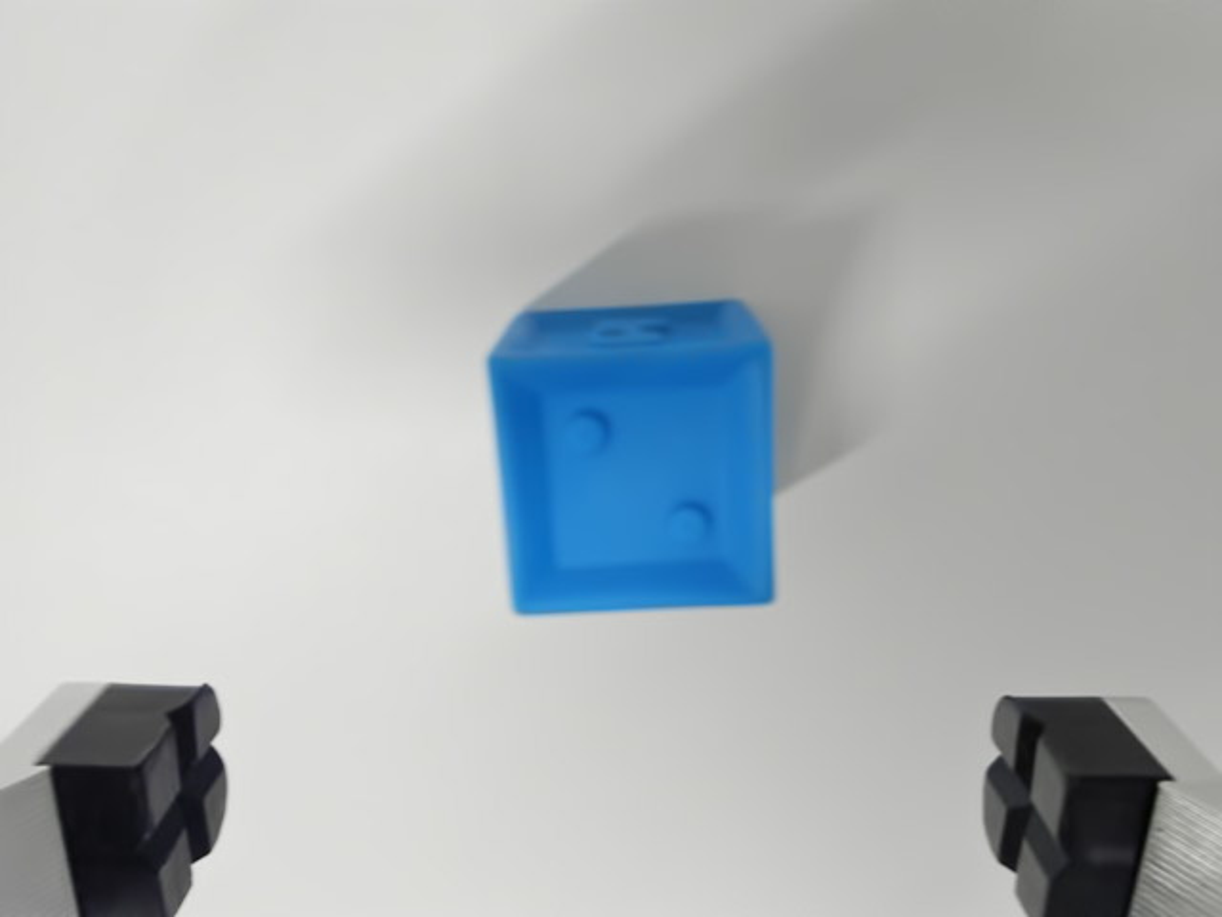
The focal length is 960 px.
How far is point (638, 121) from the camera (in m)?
0.22
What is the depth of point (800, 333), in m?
0.23
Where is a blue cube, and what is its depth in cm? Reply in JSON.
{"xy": [634, 409], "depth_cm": 18.7}
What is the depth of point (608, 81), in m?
0.22
